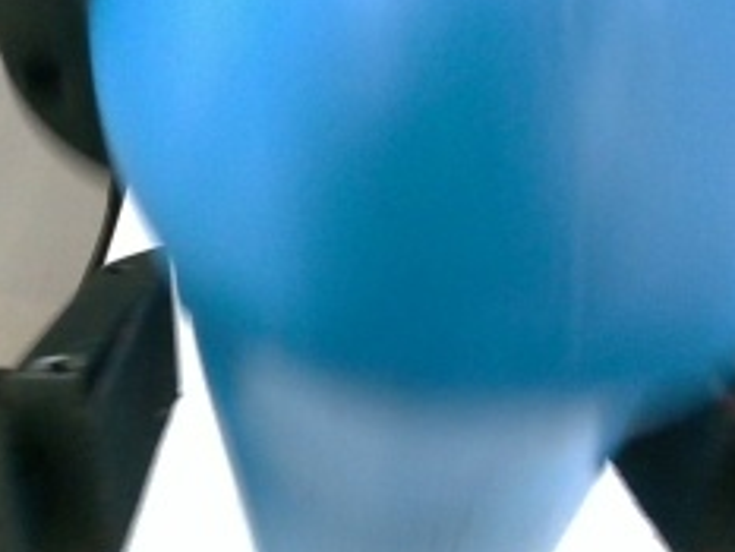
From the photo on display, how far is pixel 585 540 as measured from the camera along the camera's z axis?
0.290 meters

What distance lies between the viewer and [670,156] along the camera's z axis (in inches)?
2.48

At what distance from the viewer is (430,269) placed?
67 mm

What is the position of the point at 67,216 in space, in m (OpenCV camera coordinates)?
(-0.538, -0.107, 1.185)

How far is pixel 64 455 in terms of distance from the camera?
0.070 metres

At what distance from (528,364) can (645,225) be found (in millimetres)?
18

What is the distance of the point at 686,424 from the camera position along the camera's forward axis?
79mm

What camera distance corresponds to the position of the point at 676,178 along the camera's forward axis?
0.064 meters

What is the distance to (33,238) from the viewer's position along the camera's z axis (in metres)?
1.154

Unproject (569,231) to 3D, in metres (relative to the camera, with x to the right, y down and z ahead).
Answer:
(0.019, -0.004, 0.066)

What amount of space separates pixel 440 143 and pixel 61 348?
4.8 cm

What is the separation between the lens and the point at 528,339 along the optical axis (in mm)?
72

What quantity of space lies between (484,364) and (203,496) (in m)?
0.241

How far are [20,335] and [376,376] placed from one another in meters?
1.121

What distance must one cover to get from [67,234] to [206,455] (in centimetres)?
99.1

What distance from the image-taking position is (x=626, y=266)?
6.8 cm

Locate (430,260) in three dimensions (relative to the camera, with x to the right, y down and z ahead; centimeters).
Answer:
(0.6, -0.2, 6.7)

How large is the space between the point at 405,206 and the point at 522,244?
12 millimetres
